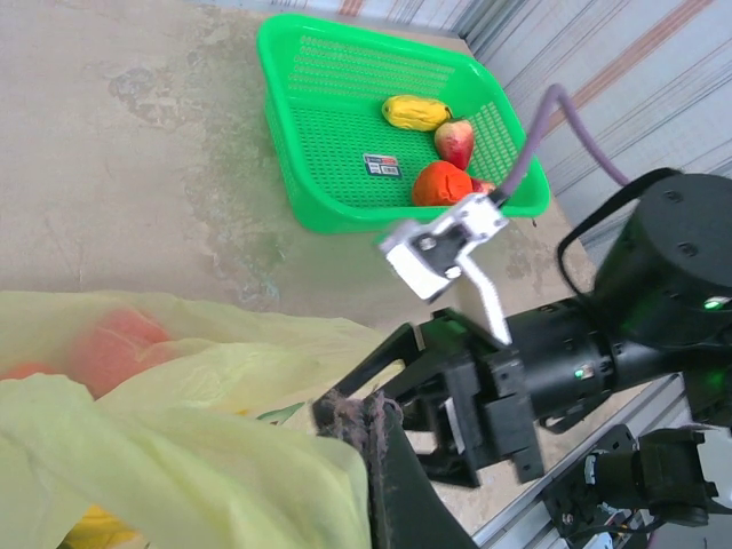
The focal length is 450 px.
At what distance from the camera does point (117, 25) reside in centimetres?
49.7

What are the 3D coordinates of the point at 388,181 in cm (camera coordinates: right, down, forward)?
(3.6, -12.0, 59.3)

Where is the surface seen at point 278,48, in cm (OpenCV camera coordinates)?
(-9.2, -24.7, 49.0)

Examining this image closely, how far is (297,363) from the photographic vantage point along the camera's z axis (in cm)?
31.7

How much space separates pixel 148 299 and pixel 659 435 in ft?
1.73

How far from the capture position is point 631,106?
0.72m

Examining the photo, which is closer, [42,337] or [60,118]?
[42,337]

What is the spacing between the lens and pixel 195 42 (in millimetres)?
540

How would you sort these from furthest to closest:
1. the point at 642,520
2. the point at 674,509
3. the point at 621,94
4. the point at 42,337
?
the point at 621,94 > the point at 642,520 > the point at 674,509 > the point at 42,337

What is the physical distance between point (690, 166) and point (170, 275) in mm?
747

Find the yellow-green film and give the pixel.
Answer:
[173,456]

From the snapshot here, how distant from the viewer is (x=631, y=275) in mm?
191

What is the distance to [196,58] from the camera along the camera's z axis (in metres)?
0.53

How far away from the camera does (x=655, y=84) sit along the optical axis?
2.255 feet

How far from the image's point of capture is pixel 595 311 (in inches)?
8.99

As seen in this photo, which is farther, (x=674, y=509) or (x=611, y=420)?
(x=611, y=420)

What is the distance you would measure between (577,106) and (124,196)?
744 millimetres

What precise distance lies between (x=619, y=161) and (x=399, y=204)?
0.43 metres
